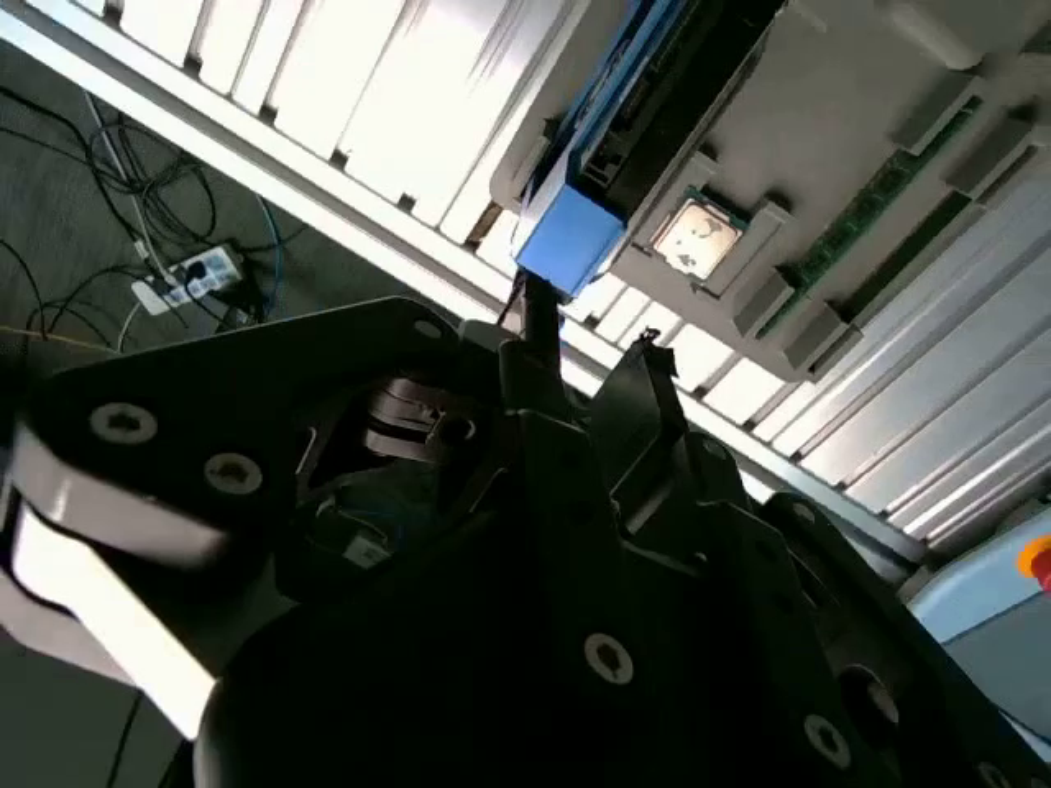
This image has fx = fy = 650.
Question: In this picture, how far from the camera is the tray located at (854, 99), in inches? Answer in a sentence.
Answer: Looking through the camera, the tray located at (854, 99) is about 11.5 inches away.

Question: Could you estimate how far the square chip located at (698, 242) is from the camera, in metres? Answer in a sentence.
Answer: The depth of the square chip located at (698, 242) is 0.318 metres.

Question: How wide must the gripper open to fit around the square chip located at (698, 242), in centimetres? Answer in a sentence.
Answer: The true width of the square chip located at (698, 242) is 3.3 centimetres.

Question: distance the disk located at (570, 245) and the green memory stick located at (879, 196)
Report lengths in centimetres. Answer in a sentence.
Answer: The direct distance between the disk located at (570, 245) and the green memory stick located at (879, 196) works out to 19.7 centimetres.

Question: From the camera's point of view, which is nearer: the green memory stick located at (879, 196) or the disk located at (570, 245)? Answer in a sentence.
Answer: Weighing the green memory stick located at (879, 196) against the disk located at (570, 245) for camera distance, the nearer is the disk.

